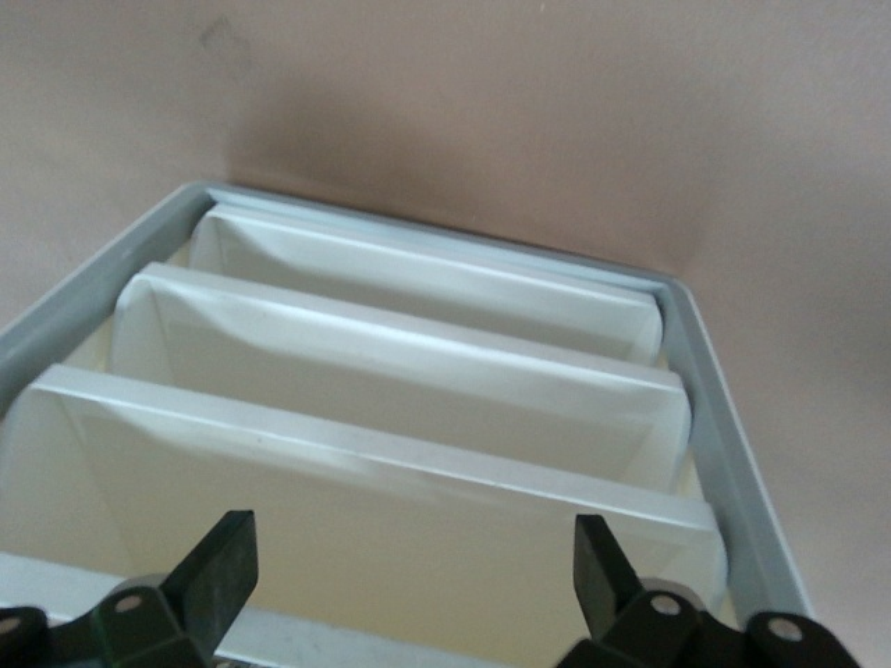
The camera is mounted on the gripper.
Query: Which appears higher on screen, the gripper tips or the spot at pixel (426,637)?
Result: The gripper tips.
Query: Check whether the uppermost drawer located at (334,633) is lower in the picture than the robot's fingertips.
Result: Yes.
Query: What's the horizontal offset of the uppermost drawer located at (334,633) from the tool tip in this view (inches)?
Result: Left: 0.9in.
